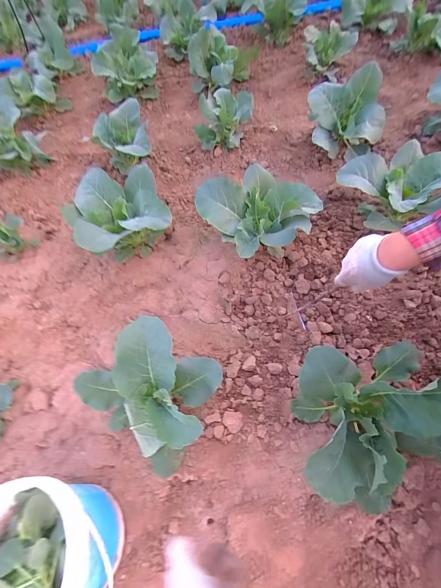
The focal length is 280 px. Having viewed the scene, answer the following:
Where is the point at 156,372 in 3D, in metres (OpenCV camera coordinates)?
(-0.133, 0.163, 0.571)

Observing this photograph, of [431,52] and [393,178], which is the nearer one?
[393,178]

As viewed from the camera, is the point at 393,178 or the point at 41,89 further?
the point at 41,89

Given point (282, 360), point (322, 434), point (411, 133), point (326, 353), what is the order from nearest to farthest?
point (326, 353) < point (322, 434) < point (282, 360) < point (411, 133)

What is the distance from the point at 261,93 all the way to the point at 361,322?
1278mm

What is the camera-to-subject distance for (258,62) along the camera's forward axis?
58.72 inches

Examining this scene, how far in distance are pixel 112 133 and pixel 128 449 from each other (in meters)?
1.046

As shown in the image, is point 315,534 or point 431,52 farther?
point 431,52

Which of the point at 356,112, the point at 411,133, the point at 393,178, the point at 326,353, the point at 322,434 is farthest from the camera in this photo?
the point at 411,133

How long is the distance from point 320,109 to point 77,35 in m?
2.152

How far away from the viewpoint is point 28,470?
598mm

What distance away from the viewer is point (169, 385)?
561 millimetres

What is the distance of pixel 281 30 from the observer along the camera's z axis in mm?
1657

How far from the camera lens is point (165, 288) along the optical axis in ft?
2.716

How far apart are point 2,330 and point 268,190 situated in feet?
2.827

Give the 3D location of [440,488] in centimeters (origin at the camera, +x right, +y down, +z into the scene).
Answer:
(41.1, 36.3, 51.4)

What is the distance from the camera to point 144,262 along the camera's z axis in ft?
2.843

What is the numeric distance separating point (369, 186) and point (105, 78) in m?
1.297

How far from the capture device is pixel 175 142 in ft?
3.920

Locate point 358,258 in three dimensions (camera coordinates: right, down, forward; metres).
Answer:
(0.220, -0.057, 0.439)

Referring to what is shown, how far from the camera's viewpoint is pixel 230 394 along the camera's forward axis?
25.06 inches

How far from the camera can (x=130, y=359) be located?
20.84 inches

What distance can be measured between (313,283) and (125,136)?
86.5cm
